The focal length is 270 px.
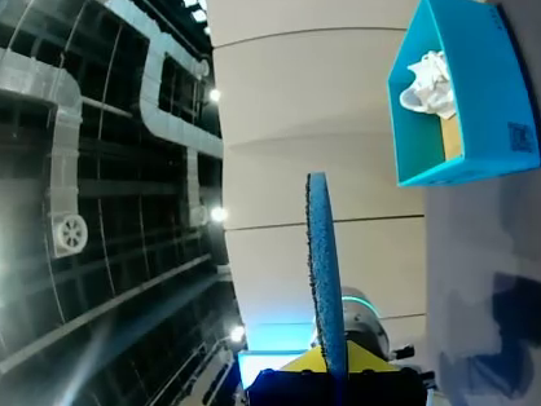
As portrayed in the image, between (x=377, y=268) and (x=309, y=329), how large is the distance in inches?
29.12

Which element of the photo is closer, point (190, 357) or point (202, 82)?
point (190, 357)

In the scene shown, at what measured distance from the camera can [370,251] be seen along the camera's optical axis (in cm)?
180.3

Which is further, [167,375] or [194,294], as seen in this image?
[194,294]

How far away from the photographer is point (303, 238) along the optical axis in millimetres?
1918

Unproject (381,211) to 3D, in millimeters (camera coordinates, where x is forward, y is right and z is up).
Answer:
(1779, 763, -49)

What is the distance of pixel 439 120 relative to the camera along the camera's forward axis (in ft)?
1.958

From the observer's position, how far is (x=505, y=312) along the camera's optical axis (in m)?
0.321

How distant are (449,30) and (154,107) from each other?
15.789ft

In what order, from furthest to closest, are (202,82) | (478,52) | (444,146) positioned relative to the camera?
(202,82), (444,146), (478,52)

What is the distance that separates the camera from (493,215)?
15.04 inches

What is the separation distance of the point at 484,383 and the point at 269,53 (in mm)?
2139

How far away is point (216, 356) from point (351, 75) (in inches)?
223.52

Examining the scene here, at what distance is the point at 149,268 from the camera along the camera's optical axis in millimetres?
4363

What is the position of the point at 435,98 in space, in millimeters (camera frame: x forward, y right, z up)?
(454, 317, 228)

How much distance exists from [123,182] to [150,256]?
1.350 meters

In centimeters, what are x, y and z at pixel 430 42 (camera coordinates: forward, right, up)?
(41.0, 28.7, 34.3)

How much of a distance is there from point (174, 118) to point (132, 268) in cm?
270.2

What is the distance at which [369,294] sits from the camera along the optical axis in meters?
1.828

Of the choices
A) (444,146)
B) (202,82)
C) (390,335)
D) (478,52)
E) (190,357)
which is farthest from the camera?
(202,82)

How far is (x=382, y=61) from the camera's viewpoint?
5.444 ft

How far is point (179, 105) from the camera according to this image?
5120mm

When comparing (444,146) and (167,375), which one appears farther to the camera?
(167,375)
